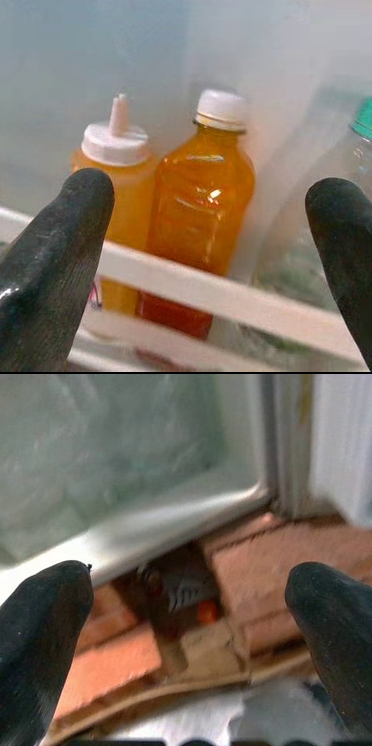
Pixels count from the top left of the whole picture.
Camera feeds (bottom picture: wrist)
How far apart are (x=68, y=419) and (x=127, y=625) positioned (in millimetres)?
346

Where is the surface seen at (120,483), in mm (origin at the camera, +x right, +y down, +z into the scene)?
(-96, -111, 458)

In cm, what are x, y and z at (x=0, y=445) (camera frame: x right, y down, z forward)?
(-21.7, -13.4, 35.8)

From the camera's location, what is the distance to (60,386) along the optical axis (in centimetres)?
34.2

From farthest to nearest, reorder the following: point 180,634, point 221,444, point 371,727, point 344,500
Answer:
point 180,634 > point 221,444 > point 344,500 > point 371,727

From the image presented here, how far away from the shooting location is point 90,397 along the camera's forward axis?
0.362m

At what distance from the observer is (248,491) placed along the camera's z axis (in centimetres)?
44.1

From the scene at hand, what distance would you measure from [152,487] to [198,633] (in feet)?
0.953

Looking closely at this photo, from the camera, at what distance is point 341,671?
78 mm

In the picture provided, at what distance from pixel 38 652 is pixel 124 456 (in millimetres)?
405

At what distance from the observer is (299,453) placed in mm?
338

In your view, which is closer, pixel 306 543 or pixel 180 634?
pixel 306 543

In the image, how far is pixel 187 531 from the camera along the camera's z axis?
1.439 feet

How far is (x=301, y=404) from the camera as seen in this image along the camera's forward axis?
0.968 ft

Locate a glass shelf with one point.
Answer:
[77, 460]

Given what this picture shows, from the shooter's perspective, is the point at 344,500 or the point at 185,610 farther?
the point at 185,610

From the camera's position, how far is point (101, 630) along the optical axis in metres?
0.547

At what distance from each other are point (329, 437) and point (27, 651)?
304 millimetres
